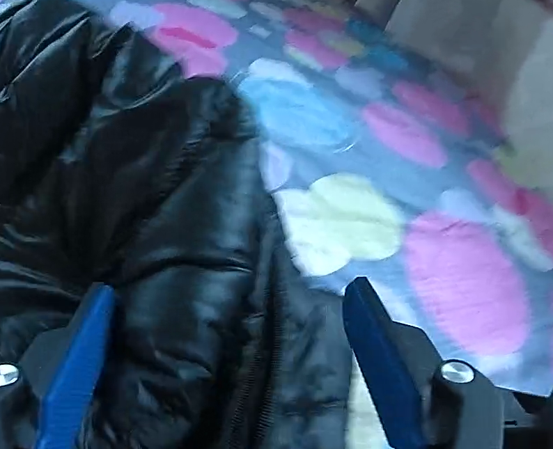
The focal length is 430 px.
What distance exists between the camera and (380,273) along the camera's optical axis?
1.164 feet

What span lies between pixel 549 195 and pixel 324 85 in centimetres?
41.3

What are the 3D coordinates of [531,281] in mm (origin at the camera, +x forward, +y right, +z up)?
(416, 287, -70)

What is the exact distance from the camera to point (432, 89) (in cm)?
71.4

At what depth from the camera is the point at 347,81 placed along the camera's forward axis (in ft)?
1.993

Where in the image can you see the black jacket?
(88, 217)

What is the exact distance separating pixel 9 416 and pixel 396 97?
26.02 inches

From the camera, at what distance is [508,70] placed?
66.3 centimetres

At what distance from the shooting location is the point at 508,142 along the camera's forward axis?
67.1cm

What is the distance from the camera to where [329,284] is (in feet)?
1.073

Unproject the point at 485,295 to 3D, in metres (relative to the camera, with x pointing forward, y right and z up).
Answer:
(0.376, 0.203, -0.072)

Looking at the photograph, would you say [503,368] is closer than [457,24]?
Yes

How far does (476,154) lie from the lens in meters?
0.588

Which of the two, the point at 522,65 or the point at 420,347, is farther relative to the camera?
the point at 522,65

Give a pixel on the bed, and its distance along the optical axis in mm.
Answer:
[457,273], 385 mm

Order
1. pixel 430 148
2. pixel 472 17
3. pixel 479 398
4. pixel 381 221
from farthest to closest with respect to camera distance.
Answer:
pixel 472 17
pixel 430 148
pixel 381 221
pixel 479 398

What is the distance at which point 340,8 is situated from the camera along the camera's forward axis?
0.936 meters

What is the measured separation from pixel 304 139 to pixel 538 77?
48.1 centimetres

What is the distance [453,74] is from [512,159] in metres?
0.191
